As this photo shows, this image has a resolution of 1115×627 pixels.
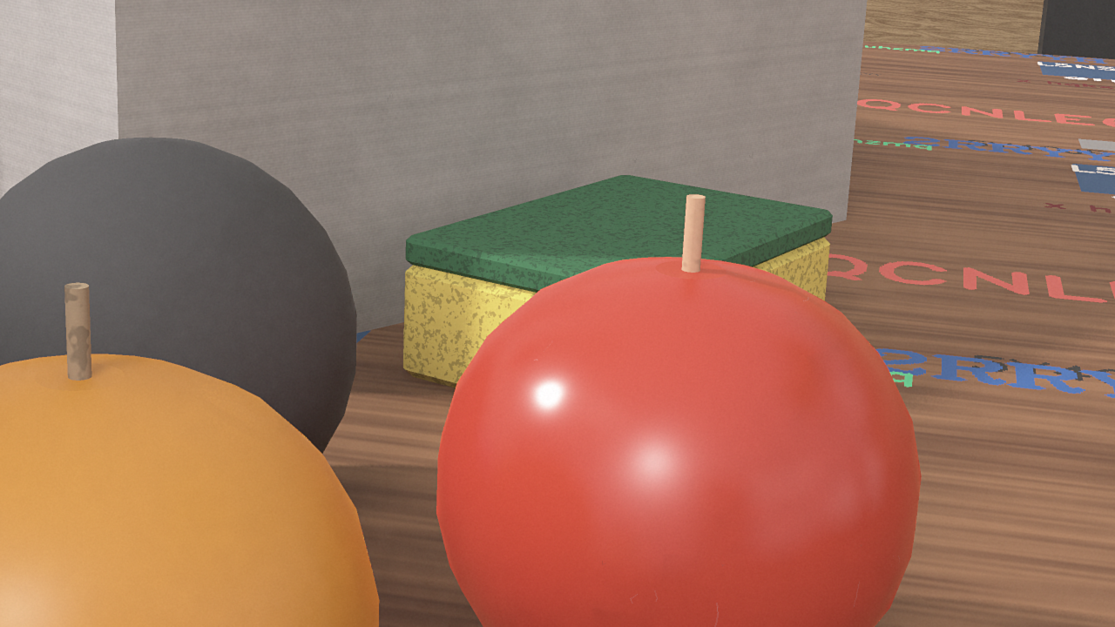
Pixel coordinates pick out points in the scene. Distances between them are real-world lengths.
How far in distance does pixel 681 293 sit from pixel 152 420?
0.076 m

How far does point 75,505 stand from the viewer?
6.63 inches

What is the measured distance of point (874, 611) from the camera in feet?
0.743

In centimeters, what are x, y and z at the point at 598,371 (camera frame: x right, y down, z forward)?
(0.5, 0.7, 21.7)

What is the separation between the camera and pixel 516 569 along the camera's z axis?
0.219 metres

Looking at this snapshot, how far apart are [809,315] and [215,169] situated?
100 millimetres

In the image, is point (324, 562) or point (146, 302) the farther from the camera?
point (146, 302)

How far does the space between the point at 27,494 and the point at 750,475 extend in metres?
0.086

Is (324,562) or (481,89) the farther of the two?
(481,89)

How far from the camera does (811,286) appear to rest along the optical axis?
40.8cm

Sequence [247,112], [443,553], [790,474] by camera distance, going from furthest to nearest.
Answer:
[247,112] → [443,553] → [790,474]

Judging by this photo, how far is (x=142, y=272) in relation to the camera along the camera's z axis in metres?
0.255

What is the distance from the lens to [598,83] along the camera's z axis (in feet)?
1.467

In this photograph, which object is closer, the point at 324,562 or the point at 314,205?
the point at 324,562

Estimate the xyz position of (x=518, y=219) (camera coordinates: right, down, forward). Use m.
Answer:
(-0.009, -0.021, 0.388)

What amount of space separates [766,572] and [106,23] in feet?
0.646

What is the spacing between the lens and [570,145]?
1.459 ft

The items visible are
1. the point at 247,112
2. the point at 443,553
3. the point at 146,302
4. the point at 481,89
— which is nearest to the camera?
the point at 146,302

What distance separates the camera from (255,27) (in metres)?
0.366

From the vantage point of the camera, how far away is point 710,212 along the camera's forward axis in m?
0.404

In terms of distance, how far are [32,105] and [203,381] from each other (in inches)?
7.84

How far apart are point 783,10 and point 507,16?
110mm

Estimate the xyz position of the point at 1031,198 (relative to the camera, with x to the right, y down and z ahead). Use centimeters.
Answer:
(16.1, -3.9, 58.9)
